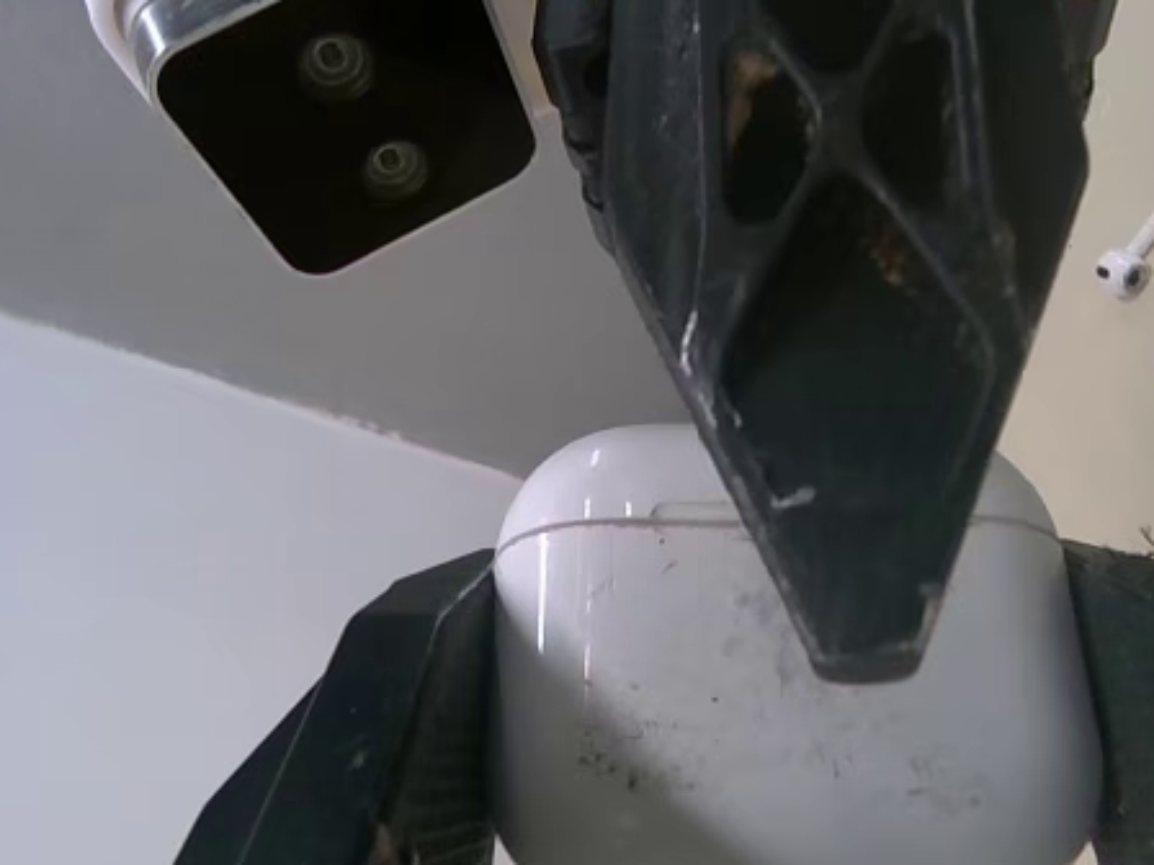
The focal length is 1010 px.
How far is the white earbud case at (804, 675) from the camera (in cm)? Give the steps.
True size: about 5.0 cm
Opposite edges: (498, 675), (1083, 675)
Size in the image = 1083 - 498 = 585 px
Distance = focal length * true size / size in the image = 1010 * 5.0 / 585 = 8.6 cm
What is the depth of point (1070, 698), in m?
0.085
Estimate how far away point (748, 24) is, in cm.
6.0
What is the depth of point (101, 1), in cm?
12.2
